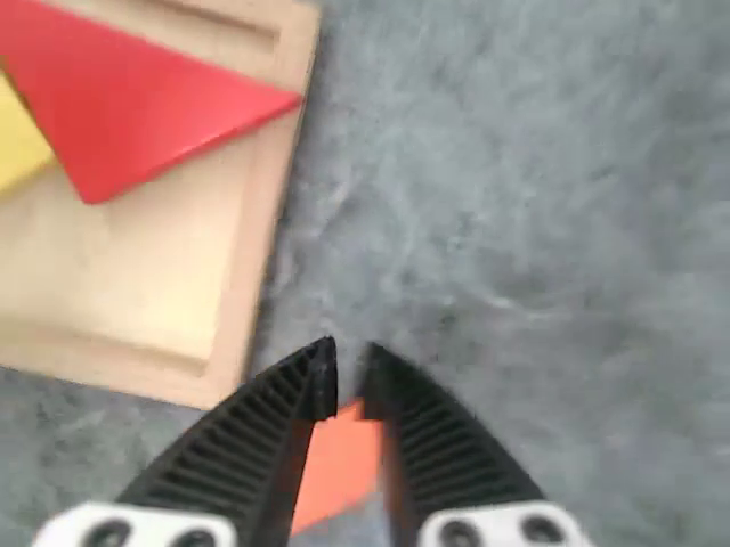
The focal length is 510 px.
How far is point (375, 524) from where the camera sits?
0.17 m

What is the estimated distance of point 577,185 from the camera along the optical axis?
16.3cm

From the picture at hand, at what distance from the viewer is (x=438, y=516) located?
0.08 metres

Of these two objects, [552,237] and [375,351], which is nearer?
[375,351]

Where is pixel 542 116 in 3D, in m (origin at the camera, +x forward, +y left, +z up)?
(0.160, -0.052, 0.049)

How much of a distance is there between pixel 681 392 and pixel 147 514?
0.17 m

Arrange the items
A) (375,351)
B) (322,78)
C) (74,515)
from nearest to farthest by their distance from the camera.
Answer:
(74,515)
(375,351)
(322,78)

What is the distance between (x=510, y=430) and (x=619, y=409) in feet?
0.12

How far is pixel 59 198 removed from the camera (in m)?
0.15

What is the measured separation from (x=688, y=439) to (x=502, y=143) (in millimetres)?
118

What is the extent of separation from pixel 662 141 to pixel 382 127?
0.292 ft

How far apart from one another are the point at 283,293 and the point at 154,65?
0.240ft

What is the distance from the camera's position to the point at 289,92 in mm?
145

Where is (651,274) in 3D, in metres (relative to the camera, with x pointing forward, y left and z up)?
(0.168, -0.090, 0.000)

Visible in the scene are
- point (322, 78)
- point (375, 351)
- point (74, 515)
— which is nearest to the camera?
point (74, 515)

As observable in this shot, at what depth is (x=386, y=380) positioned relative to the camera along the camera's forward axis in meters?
0.11

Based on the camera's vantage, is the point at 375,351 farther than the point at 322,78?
No

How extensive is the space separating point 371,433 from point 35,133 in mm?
130

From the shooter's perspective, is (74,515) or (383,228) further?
(383,228)

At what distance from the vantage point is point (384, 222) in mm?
159

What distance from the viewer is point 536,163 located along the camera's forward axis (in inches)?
6.36

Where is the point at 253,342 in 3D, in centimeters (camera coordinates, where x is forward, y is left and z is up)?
(16.1, 3.8, -2.1)

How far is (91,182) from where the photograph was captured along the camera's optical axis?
144mm
